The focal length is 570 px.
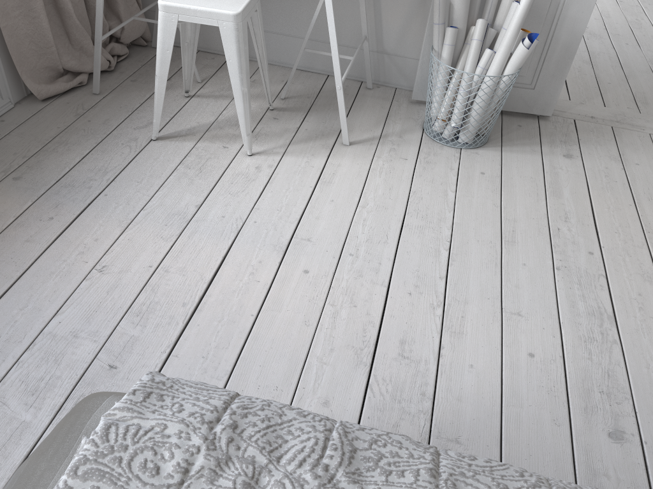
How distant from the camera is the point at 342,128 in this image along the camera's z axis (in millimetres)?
2314

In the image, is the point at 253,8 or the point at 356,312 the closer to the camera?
the point at 356,312

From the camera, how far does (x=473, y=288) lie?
177cm

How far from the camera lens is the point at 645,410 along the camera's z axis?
1489 millimetres

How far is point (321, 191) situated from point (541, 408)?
1051mm

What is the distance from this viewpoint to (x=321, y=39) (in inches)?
109

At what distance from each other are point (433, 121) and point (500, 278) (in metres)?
0.95

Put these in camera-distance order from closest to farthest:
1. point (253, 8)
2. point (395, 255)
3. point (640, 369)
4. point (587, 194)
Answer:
point (640, 369), point (395, 255), point (253, 8), point (587, 194)

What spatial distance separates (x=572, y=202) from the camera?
2193 mm

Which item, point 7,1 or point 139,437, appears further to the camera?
point 7,1

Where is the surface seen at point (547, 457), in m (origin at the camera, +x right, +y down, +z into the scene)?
(0.53, 0.52, 1.36)

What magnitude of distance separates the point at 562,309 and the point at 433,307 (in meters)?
0.41

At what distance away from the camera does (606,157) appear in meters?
2.48

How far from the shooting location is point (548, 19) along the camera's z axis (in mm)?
2399

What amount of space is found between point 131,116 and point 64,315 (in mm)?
1105

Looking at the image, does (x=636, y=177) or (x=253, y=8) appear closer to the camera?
(x=253, y=8)

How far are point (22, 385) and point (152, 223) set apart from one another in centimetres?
66

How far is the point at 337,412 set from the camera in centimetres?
140

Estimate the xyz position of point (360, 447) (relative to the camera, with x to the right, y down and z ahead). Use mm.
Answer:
(43, 260, 717)

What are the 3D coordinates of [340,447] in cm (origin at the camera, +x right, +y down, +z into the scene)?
(2, 25, 70)

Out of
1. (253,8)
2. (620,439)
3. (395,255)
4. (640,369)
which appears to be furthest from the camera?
(253,8)

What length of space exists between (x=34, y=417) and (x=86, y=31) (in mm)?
1845

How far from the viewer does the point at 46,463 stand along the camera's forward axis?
2.32 feet
